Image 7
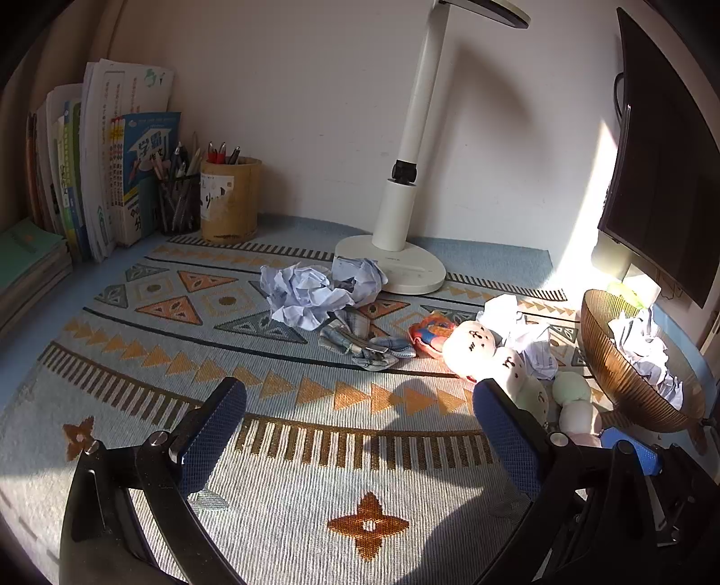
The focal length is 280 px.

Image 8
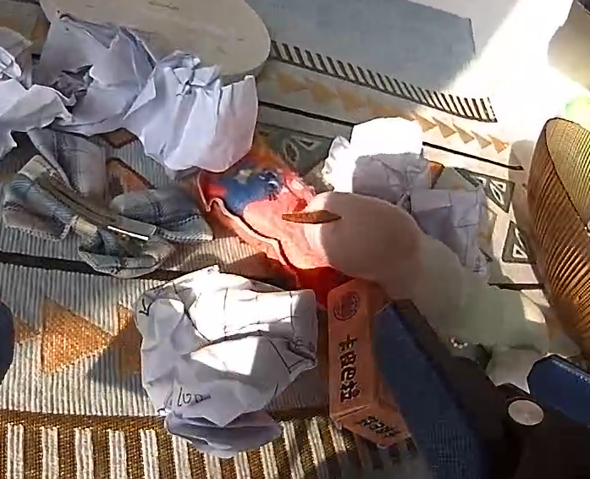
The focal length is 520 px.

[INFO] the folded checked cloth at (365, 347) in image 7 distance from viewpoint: 22.1 cm.
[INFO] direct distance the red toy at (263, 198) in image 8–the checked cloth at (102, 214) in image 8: 6.9 cm.
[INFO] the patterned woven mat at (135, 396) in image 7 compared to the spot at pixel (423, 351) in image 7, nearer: The patterned woven mat at (135, 396) in image 7.
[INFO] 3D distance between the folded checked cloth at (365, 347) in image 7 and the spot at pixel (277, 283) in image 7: 10.6 cm.
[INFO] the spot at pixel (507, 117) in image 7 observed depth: 33.9 cm.
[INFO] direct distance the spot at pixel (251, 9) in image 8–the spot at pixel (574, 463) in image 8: 35.6 cm.
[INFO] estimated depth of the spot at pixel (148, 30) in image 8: 27.1 cm.
